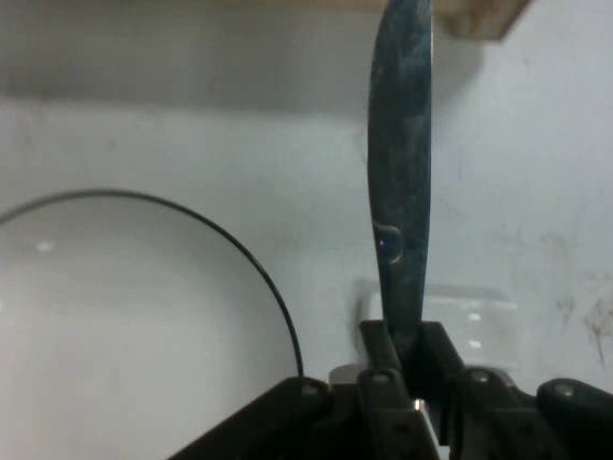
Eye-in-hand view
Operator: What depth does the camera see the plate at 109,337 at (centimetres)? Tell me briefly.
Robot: It's about 30.4 centimetres away.
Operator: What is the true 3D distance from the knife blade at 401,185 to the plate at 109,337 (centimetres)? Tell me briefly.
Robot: Close to 18.7 centimetres.
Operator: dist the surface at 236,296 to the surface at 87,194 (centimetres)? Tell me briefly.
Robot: 8.2 centimetres or so.
